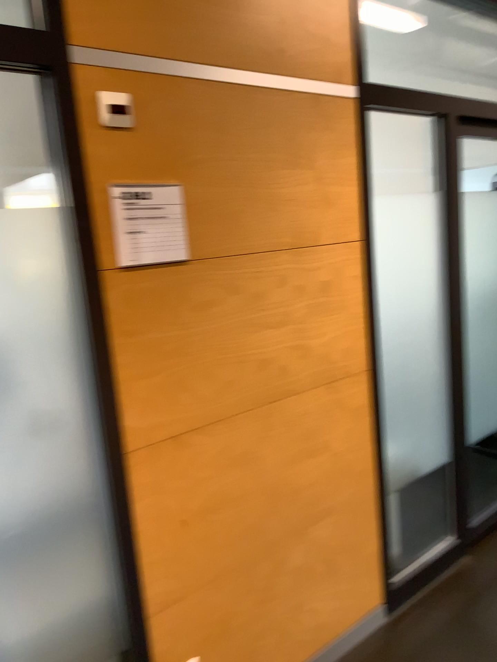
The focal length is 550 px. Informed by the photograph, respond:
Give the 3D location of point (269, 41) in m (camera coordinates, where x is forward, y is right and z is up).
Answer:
(1.75, 0.07, 0.90)

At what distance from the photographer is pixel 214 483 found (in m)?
1.73

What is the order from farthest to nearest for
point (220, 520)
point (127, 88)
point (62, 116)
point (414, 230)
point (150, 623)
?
point (414, 230)
point (220, 520)
point (150, 623)
point (127, 88)
point (62, 116)

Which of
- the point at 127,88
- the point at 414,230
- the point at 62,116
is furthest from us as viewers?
the point at 414,230

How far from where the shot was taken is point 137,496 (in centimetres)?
155

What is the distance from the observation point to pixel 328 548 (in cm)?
213

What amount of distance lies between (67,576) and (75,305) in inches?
28.3

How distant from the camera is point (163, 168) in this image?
60.1 inches

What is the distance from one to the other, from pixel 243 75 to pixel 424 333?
1421 millimetres

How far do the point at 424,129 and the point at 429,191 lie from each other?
263 mm

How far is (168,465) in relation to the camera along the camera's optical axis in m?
1.61

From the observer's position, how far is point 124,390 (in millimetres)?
1494

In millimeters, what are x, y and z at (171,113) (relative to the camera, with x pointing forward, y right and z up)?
(1536, -214, 588)

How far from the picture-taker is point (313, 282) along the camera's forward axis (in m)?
1.97

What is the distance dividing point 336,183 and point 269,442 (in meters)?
0.96

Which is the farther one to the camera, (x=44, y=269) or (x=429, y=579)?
(x=429, y=579)

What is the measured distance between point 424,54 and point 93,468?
4206mm

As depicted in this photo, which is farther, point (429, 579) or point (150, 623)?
point (429, 579)

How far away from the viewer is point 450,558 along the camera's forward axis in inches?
103

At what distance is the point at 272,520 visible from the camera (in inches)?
75.2

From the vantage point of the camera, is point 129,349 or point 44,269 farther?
point 129,349

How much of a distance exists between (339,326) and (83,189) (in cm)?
109

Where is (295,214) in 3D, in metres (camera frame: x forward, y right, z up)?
(1.88, 0.16, 0.37)
